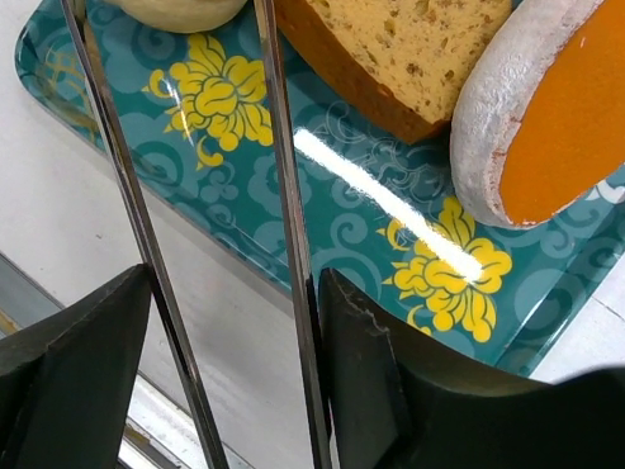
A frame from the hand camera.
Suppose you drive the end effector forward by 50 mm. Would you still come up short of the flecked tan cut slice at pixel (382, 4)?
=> yes
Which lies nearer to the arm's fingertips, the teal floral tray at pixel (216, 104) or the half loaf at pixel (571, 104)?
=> the teal floral tray
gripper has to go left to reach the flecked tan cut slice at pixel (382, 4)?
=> no
